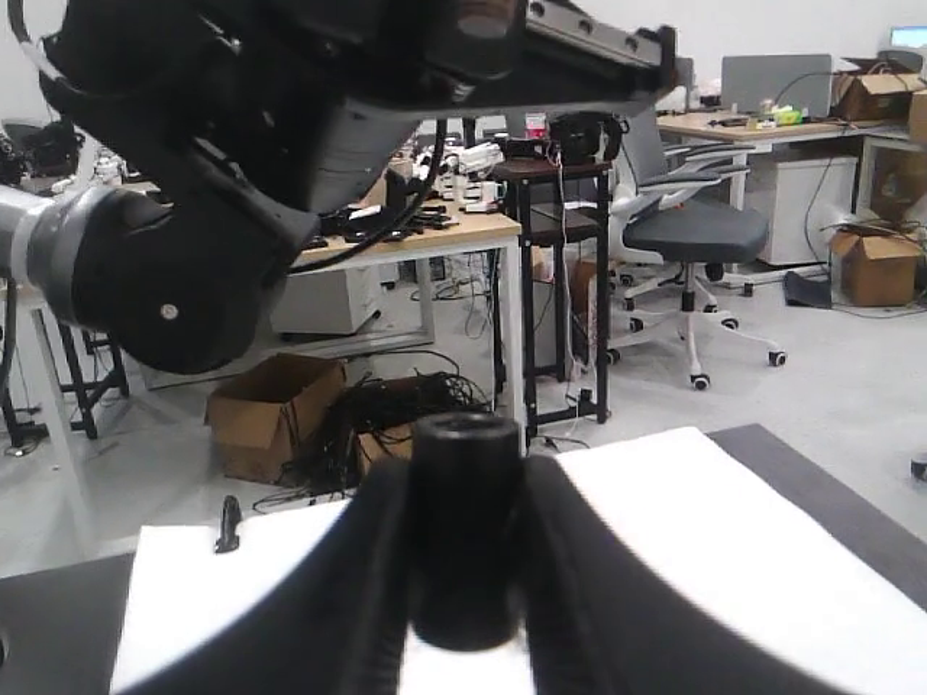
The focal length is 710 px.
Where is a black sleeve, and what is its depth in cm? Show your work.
Location: (464, 581)
Opposite edges: (459, 651), (468, 413)
Size in the image = √((468 − 459)² + (651 − 413)²) = 238 px
Physical size ≈ 3.4 cm
Distance from the camera = focal length × physical size / size in the image = 710 × 3.4 / 238 = 10.1 cm
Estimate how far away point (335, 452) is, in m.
2.049
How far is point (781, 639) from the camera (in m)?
0.524
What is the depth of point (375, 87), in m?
0.173
